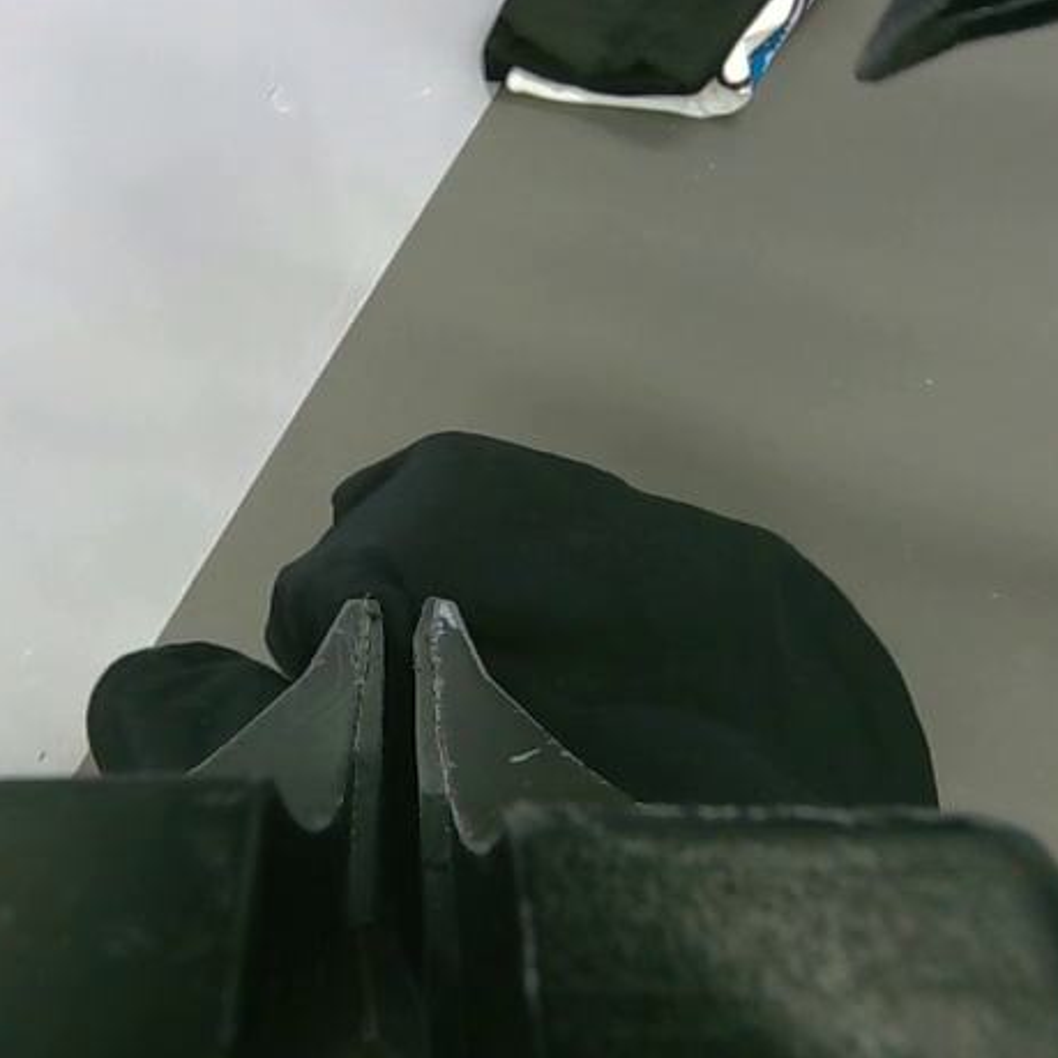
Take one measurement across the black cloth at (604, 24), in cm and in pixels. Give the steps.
Physical span ≈ 17.8 cm
Edges: (496, 24), (747, 24)
Span in the image = 747 - 496 = 251 px
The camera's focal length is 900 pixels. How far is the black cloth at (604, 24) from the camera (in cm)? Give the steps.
Depth = focal length · physical span / span in the image = 900 · 17.8 / 251 = 63.8 cm
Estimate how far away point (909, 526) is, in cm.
48.2
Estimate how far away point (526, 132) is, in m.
0.682
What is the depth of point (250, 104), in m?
0.529
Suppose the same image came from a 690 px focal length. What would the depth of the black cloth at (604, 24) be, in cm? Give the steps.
Depth = focal length · physical span / span in the image = 690 · 17.8 / 251 = 48.9 cm
